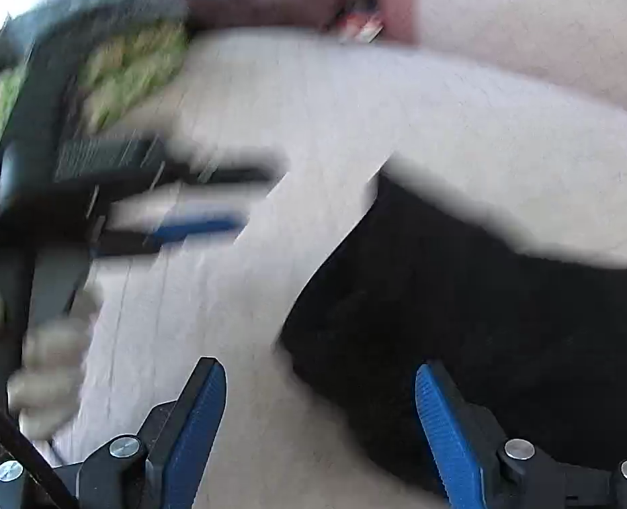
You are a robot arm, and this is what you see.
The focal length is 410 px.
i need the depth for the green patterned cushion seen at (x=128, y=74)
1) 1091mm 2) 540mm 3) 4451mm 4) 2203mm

2)

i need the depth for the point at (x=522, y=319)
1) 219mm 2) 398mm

1)

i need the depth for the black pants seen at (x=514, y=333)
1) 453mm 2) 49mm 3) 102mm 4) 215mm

4)

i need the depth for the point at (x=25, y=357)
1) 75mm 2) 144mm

2)

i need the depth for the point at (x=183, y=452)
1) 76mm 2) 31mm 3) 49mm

1)

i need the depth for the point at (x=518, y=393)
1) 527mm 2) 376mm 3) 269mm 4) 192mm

4)

